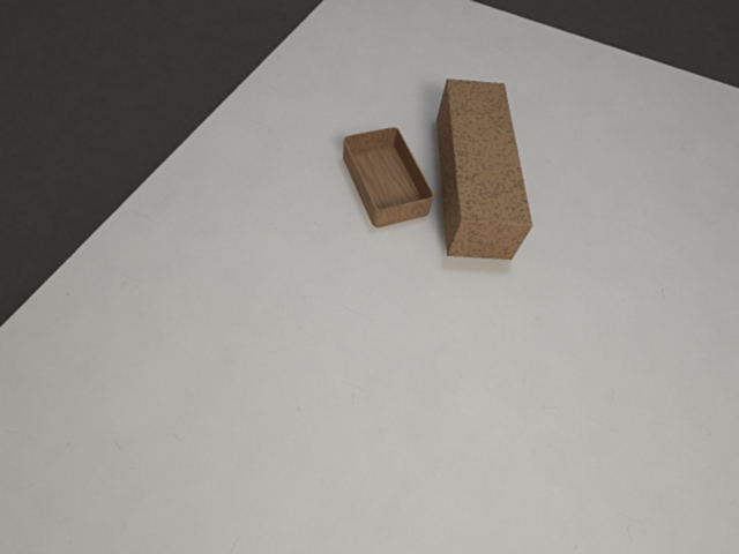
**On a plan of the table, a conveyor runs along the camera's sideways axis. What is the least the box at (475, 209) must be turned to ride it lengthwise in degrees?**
89°

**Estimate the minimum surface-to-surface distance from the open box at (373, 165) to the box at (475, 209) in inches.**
0.6 inches

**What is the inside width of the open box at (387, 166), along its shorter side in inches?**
2.3 inches

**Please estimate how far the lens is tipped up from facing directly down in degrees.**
31°

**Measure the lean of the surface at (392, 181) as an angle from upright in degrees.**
90°

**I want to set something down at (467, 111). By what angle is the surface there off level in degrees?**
0°

